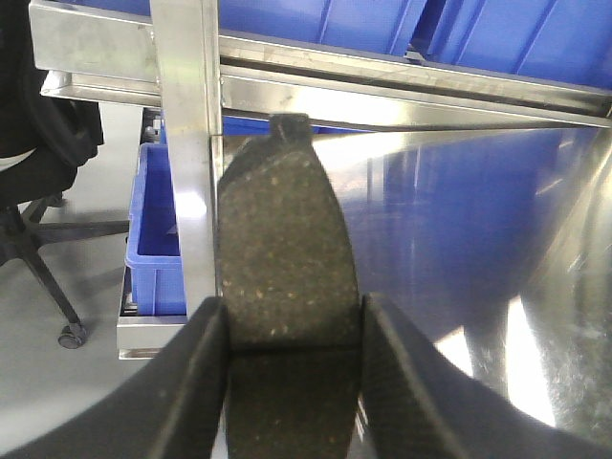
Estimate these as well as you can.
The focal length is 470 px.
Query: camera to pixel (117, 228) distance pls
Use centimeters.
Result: 139.4 cm
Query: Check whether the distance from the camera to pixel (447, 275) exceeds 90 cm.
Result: no
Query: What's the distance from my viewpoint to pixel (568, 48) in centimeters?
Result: 67.6 cm
